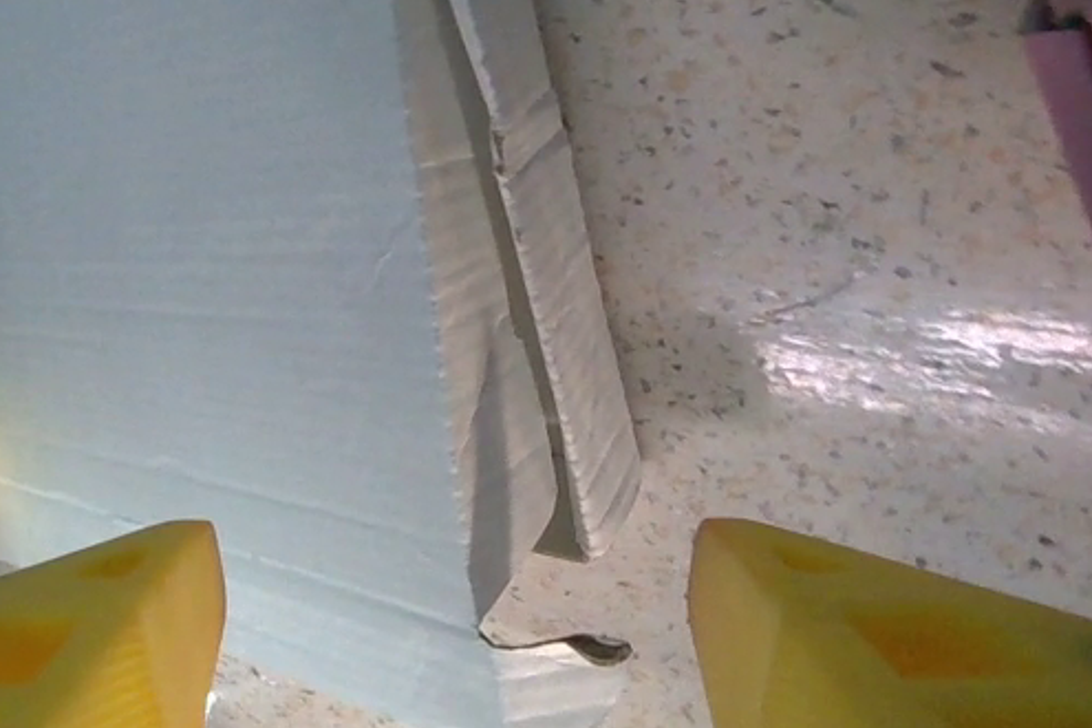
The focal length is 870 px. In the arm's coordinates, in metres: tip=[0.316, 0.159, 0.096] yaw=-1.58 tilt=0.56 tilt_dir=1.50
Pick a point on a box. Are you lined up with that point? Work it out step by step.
Box: at (226, 155)
Spot straight below the gripper: (702, 264)
Error right in the picture ≈ -0.077 m
Error up in the picture ≈ 0.020 m
Picture right, in the arm's axes = (cos(yaw), sin(yaw)) = (cos(-1.58), sin(-1.58)) = (-0.009, -1.000)
Picture up, in the arm's axes = (-sin(yaw), cos(yaw)) = (1.000, -0.009)
Move = error right × picture right + error up × picture up = -0.077 × (-0.009, -1.000) + 0.020 × (1.000, -0.009) = (0.021, 0.077) m
Goal = tip + move = (0.316, 0.159) + (0.021, 0.077) = (0.337, 0.236) m
Length of the move = √(0.021² + 0.077²) = 0.080 m
Lined up (within 0.02 m)? 0.080 ≥ 0.02, so no
